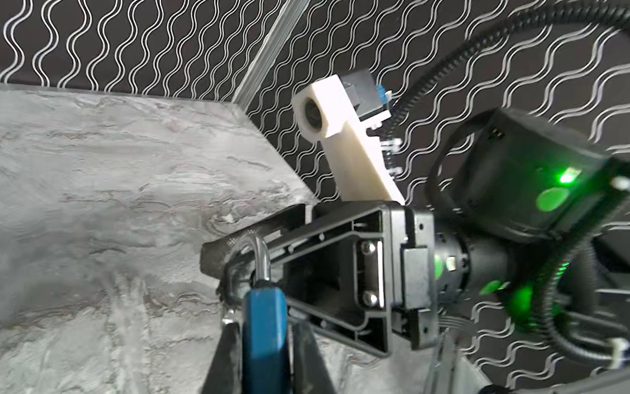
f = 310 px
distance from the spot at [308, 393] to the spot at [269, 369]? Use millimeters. Roughly 12 mm.
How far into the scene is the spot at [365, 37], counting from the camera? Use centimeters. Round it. It's 70 cm away.
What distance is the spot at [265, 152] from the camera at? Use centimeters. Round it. 75 cm, roughly.
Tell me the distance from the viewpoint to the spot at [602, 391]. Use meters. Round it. Looks like 0.37 m.
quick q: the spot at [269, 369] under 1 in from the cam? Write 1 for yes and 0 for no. 0
